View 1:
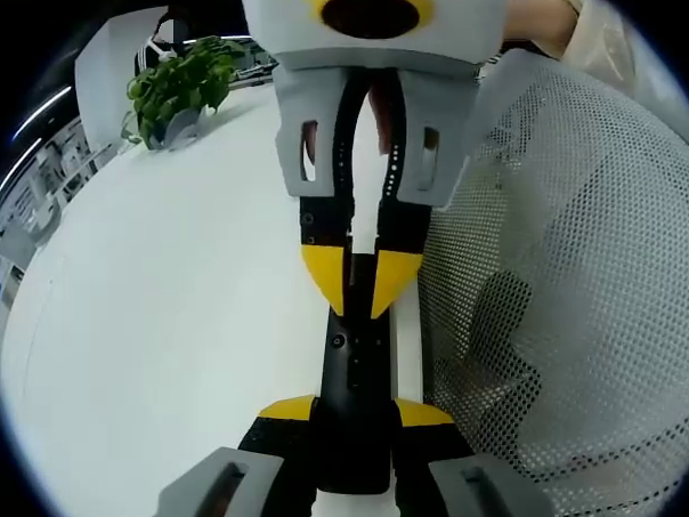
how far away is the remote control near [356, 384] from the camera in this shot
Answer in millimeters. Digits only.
118

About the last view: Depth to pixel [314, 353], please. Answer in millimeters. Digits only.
139

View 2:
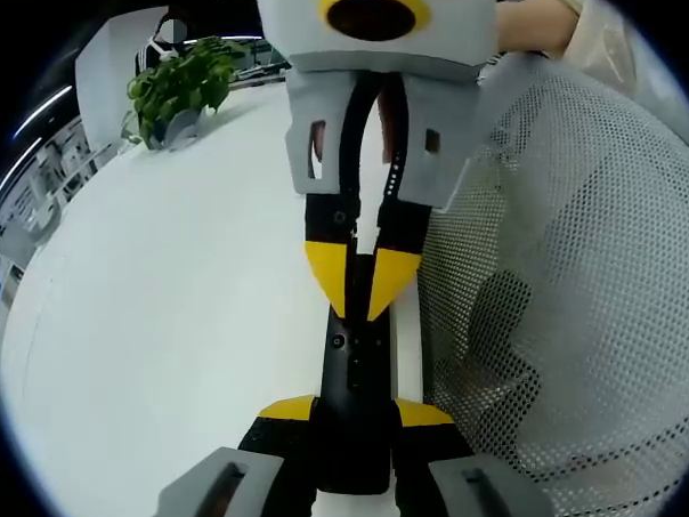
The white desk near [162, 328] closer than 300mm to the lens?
yes

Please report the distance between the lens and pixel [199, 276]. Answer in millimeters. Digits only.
179

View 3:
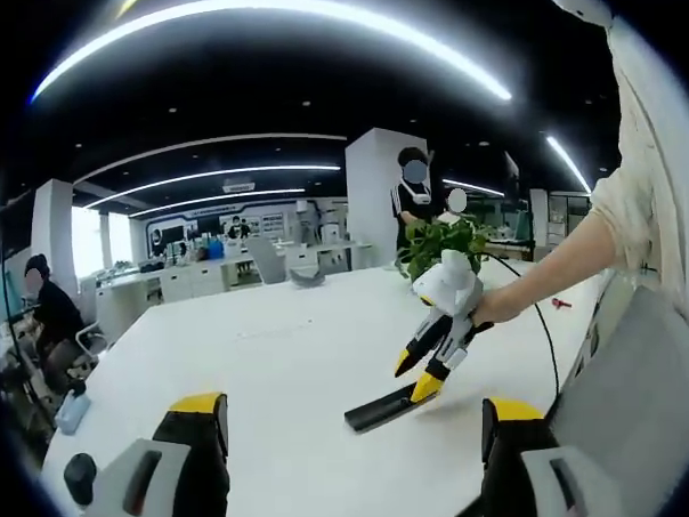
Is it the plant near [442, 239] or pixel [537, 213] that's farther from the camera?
pixel [537, 213]

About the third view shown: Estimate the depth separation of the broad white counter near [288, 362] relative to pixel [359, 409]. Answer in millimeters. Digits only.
161

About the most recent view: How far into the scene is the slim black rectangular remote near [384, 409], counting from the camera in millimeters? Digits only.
288

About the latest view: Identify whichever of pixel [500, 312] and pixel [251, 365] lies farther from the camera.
pixel [251, 365]

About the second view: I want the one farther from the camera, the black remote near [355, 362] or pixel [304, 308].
pixel [304, 308]

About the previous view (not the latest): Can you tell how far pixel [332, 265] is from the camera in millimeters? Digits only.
123

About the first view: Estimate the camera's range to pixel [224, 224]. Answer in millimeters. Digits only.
223

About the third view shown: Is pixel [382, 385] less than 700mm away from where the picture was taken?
yes

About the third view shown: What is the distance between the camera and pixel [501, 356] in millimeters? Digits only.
376

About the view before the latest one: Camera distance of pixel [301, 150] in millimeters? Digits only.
106

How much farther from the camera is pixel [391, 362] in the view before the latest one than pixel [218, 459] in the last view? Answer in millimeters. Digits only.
74

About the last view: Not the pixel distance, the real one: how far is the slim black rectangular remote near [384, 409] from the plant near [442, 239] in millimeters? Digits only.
639

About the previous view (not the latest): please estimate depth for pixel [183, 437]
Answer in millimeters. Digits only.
93

